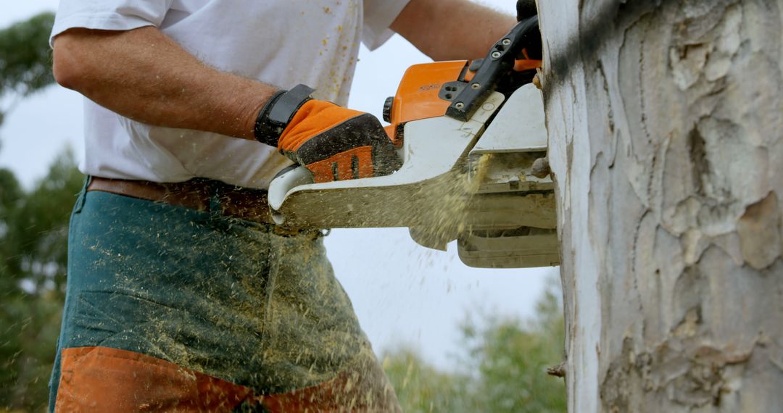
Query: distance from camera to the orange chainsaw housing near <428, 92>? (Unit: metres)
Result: Around 1.508 metres.
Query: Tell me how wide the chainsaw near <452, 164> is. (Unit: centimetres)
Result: 25.6 centimetres, roughly.
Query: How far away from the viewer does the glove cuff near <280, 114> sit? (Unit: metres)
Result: It's about 1.505 metres away.
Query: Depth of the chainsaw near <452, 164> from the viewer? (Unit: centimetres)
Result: Maybe 138.4 centimetres.
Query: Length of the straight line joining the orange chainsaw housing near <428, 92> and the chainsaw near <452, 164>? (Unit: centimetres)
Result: Roughly 15.8 centimetres.
